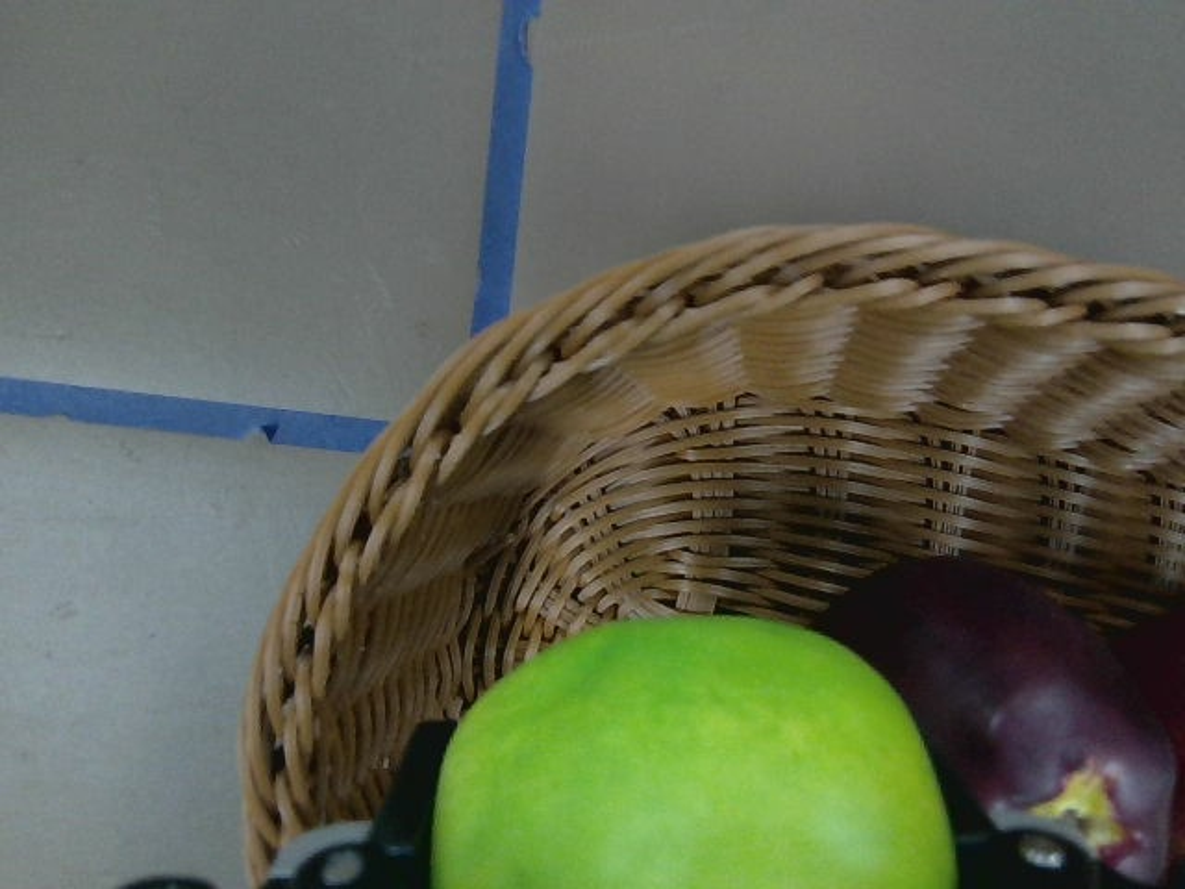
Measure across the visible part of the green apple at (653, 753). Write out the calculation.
Actual size: about 7.4 cm
Edge pixels: (447, 753), (926, 753)
Apparent size = 926 - 447 = 479 px
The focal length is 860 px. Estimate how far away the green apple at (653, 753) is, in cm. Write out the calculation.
Depth = focal length * actual size / apparent size = 860 * 7.4 / 479 = 13.3 cm
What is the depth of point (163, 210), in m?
0.231
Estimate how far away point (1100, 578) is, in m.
0.244
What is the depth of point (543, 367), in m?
0.173
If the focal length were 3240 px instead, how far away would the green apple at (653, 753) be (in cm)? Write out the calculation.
Depth = focal length * actual size / apparent size = 3240 * 7.4 / 479 = 50.1 cm
